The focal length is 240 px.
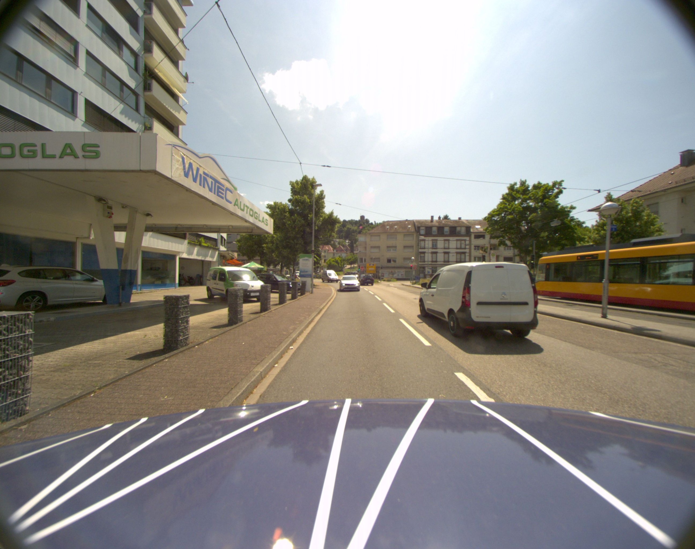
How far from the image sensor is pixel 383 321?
331 inches

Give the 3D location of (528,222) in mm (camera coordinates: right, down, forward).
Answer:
(18238, -5551, 24853)

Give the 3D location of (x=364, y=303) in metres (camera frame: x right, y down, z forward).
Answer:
(0.86, 1.45, 13.68)

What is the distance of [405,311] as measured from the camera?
10644 mm

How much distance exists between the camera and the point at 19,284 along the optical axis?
7936mm

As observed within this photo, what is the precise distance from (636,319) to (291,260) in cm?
3930

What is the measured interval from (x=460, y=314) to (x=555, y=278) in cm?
1664

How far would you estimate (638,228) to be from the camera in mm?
17071

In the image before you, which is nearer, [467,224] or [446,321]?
[446,321]

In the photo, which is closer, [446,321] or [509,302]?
[509,302]

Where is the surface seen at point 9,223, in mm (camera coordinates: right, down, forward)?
(-13693, -2144, 9848)

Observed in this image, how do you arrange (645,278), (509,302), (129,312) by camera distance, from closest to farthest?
1. (509,302)
2. (129,312)
3. (645,278)

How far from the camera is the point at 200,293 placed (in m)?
17.6

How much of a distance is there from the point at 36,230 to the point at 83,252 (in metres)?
2.79

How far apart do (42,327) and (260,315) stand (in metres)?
5.54

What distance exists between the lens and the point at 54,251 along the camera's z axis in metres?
11.9

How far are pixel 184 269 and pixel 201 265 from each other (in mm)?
1682

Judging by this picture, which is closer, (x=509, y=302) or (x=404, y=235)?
(x=509, y=302)

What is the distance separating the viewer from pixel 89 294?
9.93m

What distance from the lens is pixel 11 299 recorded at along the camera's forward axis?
768 cm

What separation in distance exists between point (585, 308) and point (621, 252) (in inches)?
132

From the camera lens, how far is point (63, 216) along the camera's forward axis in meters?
10.7

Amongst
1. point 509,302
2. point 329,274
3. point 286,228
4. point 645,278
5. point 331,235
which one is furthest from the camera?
point 329,274
